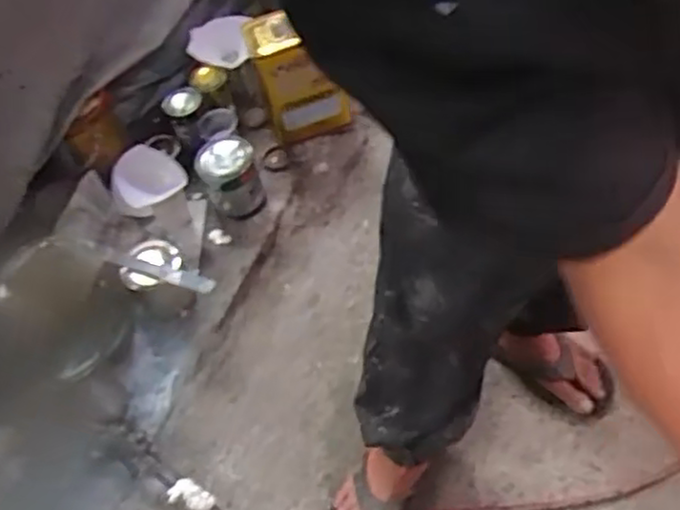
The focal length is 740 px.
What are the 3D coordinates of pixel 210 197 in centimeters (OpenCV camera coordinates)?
(-22.9, -10.1, 128.9)

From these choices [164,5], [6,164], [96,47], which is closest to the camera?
[6,164]

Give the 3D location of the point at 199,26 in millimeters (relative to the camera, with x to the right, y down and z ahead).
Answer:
(-270, -441, 1399)

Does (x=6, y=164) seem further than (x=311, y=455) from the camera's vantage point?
No

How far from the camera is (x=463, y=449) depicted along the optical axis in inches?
46.20

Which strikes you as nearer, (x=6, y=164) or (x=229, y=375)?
(x=6, y=164)

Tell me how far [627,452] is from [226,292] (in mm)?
696

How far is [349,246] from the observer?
1369mm

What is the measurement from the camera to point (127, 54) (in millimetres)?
1191

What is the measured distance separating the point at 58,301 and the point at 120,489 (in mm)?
300

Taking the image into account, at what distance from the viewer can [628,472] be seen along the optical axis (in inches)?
45.43

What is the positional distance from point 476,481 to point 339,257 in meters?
0.451

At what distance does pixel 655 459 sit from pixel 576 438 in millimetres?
117

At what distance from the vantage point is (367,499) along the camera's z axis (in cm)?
109.8

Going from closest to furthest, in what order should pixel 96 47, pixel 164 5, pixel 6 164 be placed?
pixel 6 164
pixel 96 47
pixel 164 5

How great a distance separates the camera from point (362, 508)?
1092mm

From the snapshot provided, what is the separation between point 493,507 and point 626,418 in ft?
0.849

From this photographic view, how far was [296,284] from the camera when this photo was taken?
1316mm

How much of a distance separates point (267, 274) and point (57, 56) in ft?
1.657

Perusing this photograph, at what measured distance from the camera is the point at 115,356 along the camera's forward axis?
116.1 centimetres

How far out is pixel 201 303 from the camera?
4.160 feet

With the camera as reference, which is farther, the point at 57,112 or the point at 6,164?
the point at 57,112

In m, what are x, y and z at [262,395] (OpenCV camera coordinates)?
(-0.128, 0.232, 1.225)
